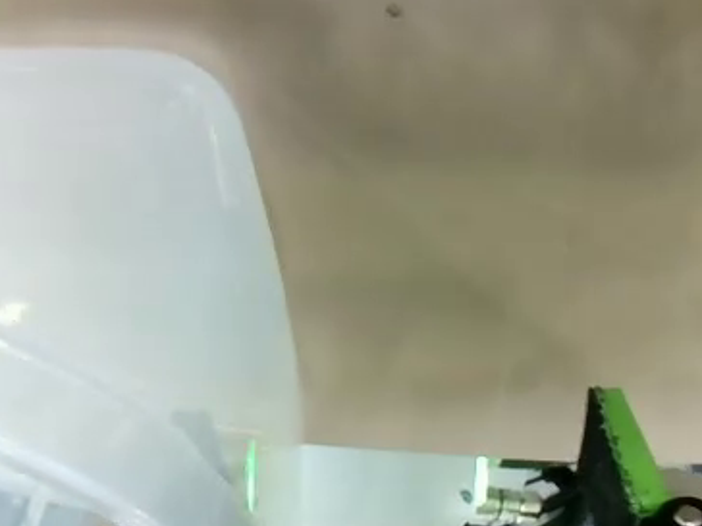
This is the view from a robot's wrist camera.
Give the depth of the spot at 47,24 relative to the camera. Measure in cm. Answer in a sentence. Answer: The spot at 47,24 has a depth from the camera of 13.7cm.
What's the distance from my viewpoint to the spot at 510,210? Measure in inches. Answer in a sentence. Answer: The z-distance from the camera to the spot at 510,210 is 6.4in.
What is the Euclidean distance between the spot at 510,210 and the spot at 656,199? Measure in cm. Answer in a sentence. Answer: The Euclidean distance from the spot at 510,210 to the spot at 656,199 measures 3.5cm.
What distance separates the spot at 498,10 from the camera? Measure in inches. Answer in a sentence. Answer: The spot at 498,10 has a depth from the camera of 4.9in.
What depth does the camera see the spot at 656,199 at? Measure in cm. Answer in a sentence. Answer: The spot at 656,199 is at a depth of 15.4cm.
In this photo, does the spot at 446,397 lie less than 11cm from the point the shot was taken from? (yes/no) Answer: No.
